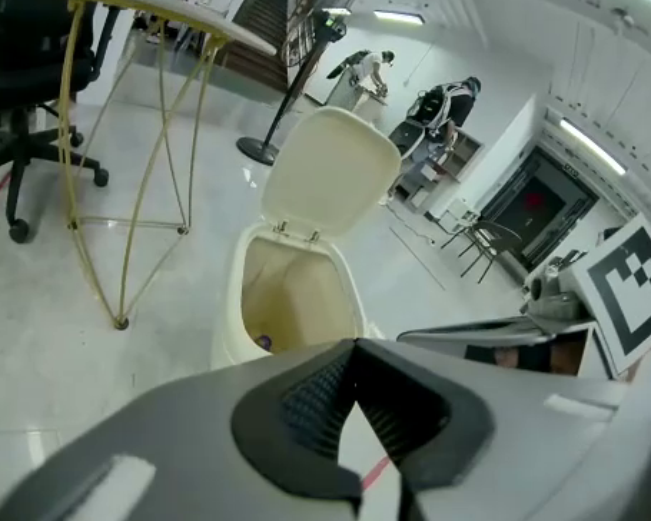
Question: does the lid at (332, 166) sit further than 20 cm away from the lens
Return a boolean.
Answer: True

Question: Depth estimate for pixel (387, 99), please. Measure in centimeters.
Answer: Approx. 320.8 cm

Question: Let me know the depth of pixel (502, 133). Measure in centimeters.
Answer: Approx. 201.0 cm

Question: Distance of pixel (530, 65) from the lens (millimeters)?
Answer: Approx. 1455 mm

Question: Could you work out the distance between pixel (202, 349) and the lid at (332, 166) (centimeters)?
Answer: Approx. 55.8 cm

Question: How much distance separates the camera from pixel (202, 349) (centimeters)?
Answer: Approx. 53.7 cm

